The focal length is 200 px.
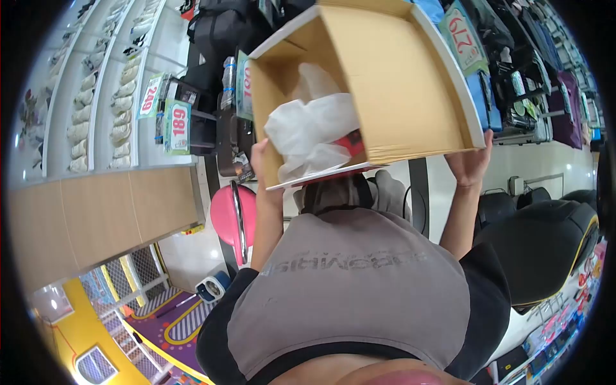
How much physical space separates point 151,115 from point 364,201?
0.843m

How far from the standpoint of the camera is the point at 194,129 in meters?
0.818

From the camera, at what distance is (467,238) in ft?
1.065

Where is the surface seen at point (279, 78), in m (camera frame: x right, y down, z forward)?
(-0.077, -0.277, 0.424)

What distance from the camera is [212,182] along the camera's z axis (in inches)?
73.94

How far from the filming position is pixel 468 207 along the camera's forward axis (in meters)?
0.312

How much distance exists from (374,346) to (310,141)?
33.6 cm

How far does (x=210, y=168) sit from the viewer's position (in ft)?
6.097

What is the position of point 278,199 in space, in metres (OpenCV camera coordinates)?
(-0.067, 0.016, 0.415)

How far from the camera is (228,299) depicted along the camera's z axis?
24.8 cm

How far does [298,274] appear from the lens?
0.772 feet

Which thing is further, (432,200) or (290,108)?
(432,200)

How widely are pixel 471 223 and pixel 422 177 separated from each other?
1.239 meters

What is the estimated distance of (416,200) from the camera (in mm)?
1471

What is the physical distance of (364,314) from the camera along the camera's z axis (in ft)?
0.531

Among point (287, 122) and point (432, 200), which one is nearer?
point (287, 122)

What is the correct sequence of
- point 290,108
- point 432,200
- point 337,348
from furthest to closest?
point 432,200 → point 290,108 → point 337,348

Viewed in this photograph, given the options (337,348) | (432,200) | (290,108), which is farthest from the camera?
(432,200)

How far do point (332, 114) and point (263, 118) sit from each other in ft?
0.496

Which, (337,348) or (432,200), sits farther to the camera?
(432,200)

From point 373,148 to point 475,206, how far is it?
0.289 meters

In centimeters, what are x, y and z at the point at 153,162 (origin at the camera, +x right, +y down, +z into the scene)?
(-140.3, -26.1, 133.4)

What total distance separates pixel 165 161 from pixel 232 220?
1197 mm
